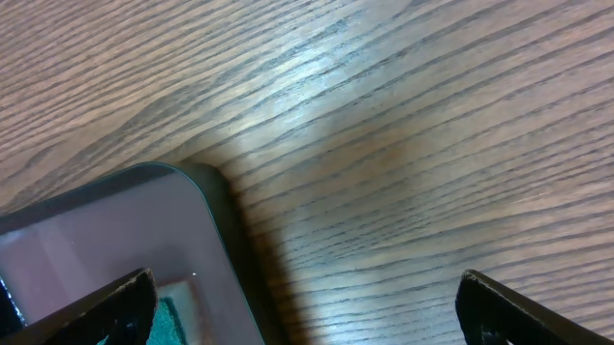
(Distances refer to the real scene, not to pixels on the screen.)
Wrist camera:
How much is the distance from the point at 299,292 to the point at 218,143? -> 9.9 centimeters
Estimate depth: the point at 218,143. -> 17.4 centimeters from the camera.
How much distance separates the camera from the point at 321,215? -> I'd estimate 17.6 centimeters.
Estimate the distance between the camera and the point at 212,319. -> Roughly 19.4 centimeters from the viewpoint.
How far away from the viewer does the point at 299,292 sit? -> 18.6 centimeters, roughly.
